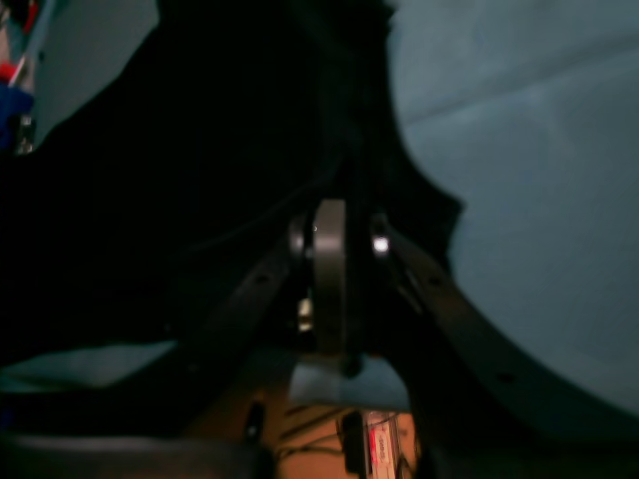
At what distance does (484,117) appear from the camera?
0.654 ft

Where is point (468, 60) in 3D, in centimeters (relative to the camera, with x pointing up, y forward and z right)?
(10.6, 20.9, 8.8)

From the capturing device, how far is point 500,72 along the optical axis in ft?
0.65

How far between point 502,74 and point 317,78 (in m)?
0.11

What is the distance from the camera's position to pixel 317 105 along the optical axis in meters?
0.24

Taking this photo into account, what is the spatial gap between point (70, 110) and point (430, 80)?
48.3 centimetres

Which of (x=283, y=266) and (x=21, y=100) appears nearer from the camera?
(x=283, y=266)

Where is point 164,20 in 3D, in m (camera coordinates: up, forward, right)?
(0.213, 0.366, -0.149)

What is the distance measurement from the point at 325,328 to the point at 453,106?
0.17 meters

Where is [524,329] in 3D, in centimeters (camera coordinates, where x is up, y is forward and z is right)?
(-4.5, 17.3, 10.2)

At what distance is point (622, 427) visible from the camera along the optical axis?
4.4cm

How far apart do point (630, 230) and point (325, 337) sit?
154 mm

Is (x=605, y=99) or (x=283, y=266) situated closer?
(x=283, y=266)

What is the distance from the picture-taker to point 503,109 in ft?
0.64

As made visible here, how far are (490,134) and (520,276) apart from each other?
80mm

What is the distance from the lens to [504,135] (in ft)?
0.63

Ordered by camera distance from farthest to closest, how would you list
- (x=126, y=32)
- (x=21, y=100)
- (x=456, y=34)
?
(x=21, y=100)
(x=126, y=32)
(x=456, y=34)

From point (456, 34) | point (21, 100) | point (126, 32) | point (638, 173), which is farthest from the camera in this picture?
point (21, 100)

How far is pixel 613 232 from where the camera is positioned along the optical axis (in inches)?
6.26

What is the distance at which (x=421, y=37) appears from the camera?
22.8 centimetres

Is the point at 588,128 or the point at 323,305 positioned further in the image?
the point at 588,128

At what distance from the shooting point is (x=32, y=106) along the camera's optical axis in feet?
1.87
